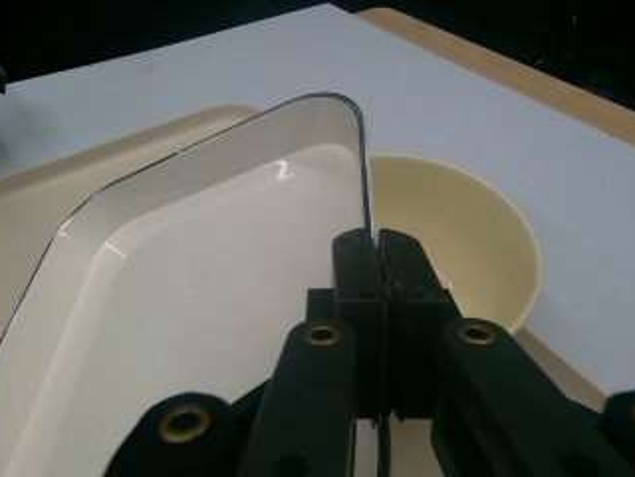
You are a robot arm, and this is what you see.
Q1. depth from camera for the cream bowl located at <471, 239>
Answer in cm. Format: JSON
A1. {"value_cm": 21.9}

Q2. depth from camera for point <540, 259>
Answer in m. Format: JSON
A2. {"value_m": 0.174}

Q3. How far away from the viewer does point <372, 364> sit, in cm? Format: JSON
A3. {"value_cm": 7.8}

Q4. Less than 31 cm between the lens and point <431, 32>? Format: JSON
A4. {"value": false}

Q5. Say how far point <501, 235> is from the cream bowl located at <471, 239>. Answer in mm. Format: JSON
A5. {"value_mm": 20}

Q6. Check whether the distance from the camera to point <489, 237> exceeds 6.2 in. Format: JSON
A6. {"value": true}

